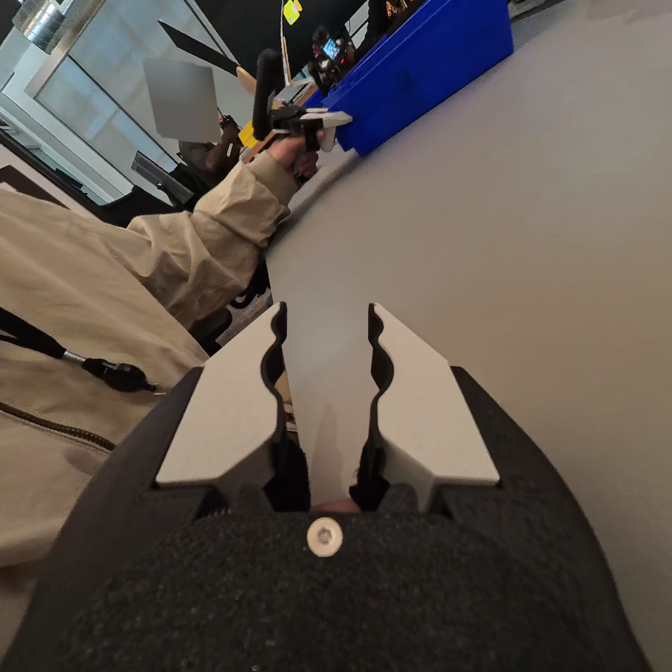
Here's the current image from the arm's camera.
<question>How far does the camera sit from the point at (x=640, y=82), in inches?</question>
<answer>9.1 inches</answer>
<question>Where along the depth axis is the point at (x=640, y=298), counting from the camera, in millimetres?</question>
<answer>146 millimetres</answer>
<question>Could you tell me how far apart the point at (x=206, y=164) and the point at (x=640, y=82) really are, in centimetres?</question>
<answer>236.6 centimetres</answer>
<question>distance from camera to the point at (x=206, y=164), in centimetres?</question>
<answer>203.9 centimetres</answer>
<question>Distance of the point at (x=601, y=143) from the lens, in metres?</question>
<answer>0.220 metres</answer>
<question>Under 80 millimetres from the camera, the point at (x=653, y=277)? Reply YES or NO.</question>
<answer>NO</answer>
